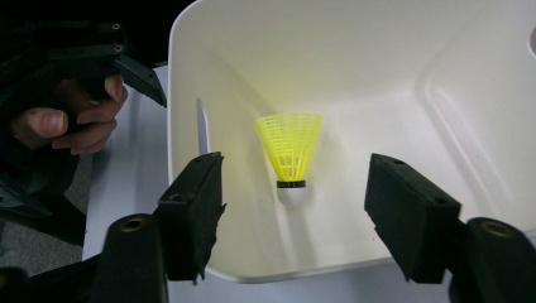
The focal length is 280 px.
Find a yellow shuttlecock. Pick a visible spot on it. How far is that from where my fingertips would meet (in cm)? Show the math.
Where the fingertips would meet: pixel (289, 167), depth: about 11.2 cm
Yellow shuttlecock: pixel (287, 130), depth: about 22.6 cm
Ahead = object depth - fingertip depth = 22.6 - 11.2 = 11.4 cm
Right of the fingertips: about 0.8 cm
Down from the fingertips: about -2.4 cm
Total distance = sqrt(ahead^2 + right^2 + down^2) = sqrt(11.4^2 + 0.8^2 + (-2.4)^2) = 11.7 cm
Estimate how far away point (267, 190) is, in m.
0.266
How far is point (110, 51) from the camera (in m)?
0.186
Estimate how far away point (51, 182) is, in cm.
24.6
